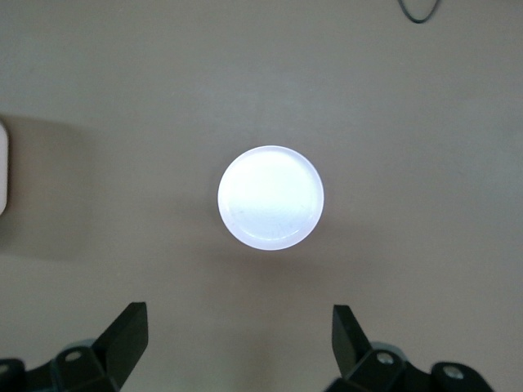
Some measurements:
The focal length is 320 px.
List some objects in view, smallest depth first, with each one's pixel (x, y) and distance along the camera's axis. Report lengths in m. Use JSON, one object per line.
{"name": "white plastic object", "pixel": [3, 135], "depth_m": 0.543}
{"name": "white plastic object", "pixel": [270, 197], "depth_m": 0.569}

